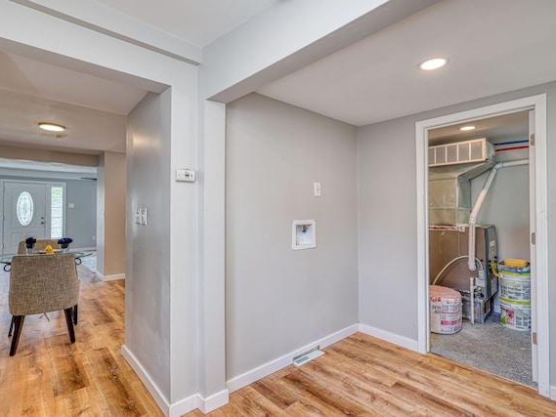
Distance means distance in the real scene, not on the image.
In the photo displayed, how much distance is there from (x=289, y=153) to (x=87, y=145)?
3.91 meters

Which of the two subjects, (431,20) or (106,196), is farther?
(106,196)

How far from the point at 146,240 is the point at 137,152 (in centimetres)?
76

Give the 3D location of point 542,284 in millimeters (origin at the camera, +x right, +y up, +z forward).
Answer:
(1854, -534, 2100)

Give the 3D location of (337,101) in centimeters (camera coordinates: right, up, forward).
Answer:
(49, 88, 247)

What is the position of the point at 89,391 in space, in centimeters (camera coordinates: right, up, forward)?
(-136, -132, 217)

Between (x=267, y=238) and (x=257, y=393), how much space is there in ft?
3.66

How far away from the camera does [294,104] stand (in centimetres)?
257

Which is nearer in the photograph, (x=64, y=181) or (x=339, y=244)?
(x=339, y=244)

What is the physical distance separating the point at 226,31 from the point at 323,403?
244 centimetres

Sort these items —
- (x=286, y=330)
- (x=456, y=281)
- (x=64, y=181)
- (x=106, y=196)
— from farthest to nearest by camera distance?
(x=64, y=181), (x=106, y=196), (x=456, y=281), (x=286, y=330)

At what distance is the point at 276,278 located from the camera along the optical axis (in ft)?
8.09

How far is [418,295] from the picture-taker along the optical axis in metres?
2.76

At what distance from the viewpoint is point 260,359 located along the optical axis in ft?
7.75

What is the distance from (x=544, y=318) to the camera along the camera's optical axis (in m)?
2.10

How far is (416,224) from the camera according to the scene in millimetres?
2777

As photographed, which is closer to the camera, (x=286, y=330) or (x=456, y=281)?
(x=286, y=330)

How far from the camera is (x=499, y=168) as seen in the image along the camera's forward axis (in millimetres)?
3804

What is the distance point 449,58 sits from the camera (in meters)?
1.76

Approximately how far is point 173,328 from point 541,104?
293 centimetres

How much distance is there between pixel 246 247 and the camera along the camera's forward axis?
2.27 meters

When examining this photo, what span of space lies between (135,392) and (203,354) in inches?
27.3

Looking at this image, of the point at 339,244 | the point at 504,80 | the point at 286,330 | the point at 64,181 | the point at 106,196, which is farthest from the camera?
the point at 64,181
